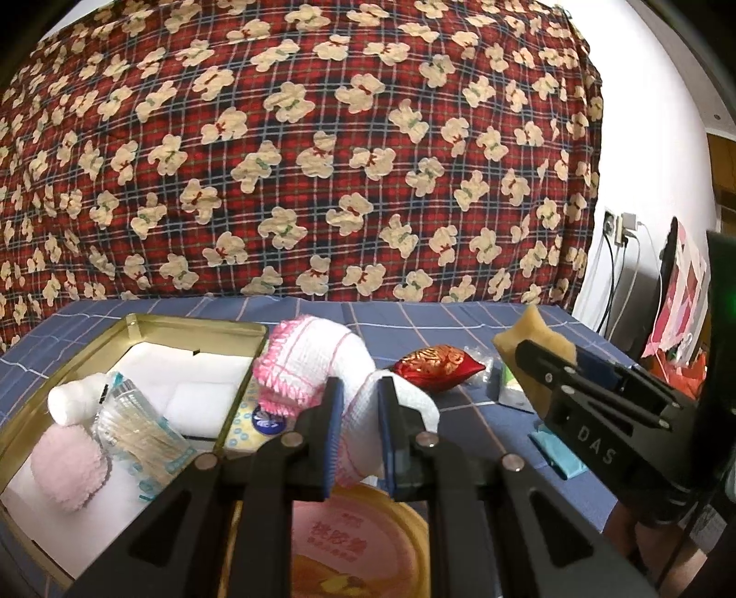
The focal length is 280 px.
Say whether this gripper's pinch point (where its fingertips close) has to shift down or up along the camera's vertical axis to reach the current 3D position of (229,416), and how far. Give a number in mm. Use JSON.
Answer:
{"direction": "down", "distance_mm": 28}

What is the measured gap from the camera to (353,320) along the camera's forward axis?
42.6 cm

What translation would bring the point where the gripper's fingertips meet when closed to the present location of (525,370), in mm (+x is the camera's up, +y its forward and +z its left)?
(1, 18, -101)

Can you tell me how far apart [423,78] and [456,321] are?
43.2cm

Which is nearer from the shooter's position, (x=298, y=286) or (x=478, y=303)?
(x=298, y=286)

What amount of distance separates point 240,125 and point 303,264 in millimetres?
256

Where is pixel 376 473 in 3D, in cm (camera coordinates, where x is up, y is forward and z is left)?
(-7.1, 11.2, -0.7)

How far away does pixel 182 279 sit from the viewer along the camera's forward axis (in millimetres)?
422

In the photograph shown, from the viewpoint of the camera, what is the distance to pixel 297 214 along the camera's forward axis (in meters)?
0.417

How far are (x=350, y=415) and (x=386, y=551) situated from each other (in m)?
0.065

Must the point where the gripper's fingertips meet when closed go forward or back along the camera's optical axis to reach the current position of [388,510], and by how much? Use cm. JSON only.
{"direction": "back", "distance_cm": 2.3}

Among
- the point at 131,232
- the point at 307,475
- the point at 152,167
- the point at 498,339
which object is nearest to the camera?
the point at 307,475

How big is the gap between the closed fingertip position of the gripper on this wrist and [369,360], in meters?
0.014

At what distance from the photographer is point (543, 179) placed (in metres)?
0.477

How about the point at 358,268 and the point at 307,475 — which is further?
the point at 358,268

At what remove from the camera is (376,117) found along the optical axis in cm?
36.9

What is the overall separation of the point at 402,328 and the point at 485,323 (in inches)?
6.43

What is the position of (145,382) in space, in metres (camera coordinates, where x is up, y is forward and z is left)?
(-0.070, 0.220, 0.219)

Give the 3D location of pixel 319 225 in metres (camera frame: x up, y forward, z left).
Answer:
(0.144, 0.435, 0.064)

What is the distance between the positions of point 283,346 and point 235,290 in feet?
1.249

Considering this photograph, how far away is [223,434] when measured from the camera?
140mm

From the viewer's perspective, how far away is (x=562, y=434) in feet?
0.270

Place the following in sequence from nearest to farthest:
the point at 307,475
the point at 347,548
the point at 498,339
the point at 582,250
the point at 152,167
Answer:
the point at 307,475 → the point at 347,548 → the point at 498,339 → the point at 152,167 → the point at 582,250

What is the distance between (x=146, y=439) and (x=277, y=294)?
0.377 metres

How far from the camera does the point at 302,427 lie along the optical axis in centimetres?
8.5

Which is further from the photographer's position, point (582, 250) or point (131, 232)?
point (582, 250)

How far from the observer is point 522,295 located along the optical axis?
1.904 feet
